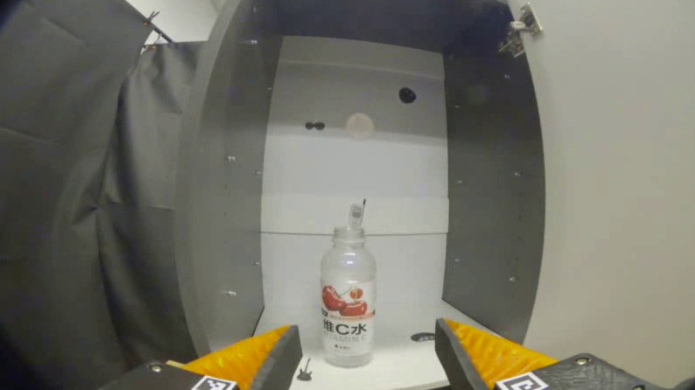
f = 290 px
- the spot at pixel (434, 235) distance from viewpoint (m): 0.11
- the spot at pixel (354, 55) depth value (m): 0.11
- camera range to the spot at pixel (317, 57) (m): 0.11
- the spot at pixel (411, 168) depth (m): 0.11
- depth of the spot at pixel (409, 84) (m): 0.12
